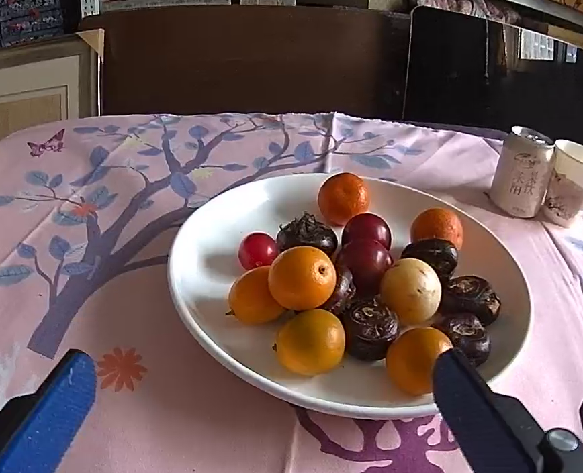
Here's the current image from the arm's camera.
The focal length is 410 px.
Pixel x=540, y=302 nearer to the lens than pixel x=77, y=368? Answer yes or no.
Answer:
No.
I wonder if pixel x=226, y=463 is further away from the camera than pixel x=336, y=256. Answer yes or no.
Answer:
No.
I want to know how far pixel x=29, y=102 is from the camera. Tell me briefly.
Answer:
About 0.971 m from the camera.
